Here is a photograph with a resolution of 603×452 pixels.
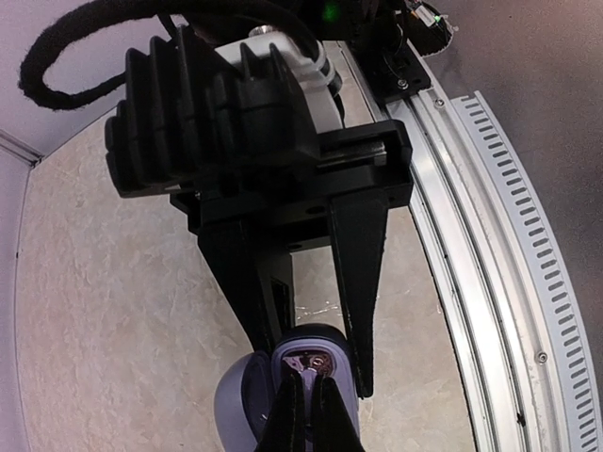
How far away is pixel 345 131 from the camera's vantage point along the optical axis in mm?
121

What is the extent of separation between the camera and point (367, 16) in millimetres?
188

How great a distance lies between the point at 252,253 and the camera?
0.391 ft

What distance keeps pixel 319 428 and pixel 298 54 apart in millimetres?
87

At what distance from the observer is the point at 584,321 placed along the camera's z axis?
0.220 m

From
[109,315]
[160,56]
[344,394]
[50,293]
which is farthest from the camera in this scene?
[50,293]

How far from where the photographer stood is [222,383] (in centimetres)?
9.3

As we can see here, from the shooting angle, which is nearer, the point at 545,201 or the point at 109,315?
the point at 545,201

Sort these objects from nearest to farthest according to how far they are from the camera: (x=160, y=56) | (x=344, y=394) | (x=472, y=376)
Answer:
(x=160, y=56), (x=344, y=394), (x=472, y=376)

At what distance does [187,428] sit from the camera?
0.304 metres

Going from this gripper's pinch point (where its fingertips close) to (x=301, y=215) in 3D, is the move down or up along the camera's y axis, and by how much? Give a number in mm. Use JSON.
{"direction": "up", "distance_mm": 55}

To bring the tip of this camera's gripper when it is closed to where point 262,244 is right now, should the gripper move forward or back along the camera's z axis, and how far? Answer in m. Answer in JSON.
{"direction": "forward", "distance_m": 0.036}

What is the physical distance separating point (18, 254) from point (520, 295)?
824 millimetres

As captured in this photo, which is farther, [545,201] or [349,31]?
[545,201]

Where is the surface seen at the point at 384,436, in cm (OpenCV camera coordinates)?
(7.3, 18.7, 25.0)

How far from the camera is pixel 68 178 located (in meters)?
0.507

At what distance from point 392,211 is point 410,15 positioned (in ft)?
0.959

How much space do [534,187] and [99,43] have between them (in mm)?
691

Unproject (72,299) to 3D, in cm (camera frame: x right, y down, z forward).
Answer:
(-34.9, 11.1, 41.2)

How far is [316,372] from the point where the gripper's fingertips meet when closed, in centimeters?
0.7

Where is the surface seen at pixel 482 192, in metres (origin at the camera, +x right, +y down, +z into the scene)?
(0.173, -0.033, 0.288)

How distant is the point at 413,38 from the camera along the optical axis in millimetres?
369

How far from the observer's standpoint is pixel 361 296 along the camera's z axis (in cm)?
11.2

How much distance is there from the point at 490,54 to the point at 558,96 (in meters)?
0.099

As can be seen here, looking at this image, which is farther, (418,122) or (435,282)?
(418,122)

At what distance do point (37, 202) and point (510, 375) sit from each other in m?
0.805

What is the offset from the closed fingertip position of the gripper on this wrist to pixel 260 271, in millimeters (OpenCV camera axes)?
(-17, -34, 26)
